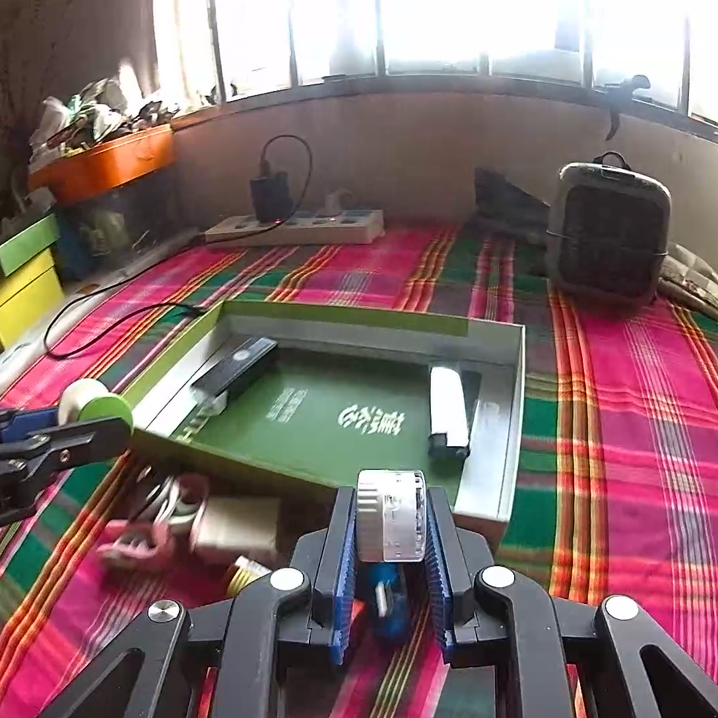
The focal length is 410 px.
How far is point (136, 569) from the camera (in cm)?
17.4
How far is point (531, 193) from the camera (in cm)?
46.5
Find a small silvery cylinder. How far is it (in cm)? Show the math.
Location: (391, 517)
Edges: (355, 517), (426, 517)
Size in the image = 426 − 355 = 71 px
True size ≈ 1.9 cm
Distance = focal length × true size ÷ size in the image = 410 × 1.9 ÷ 71 = 11.0 cm
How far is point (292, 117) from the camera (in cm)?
48.9
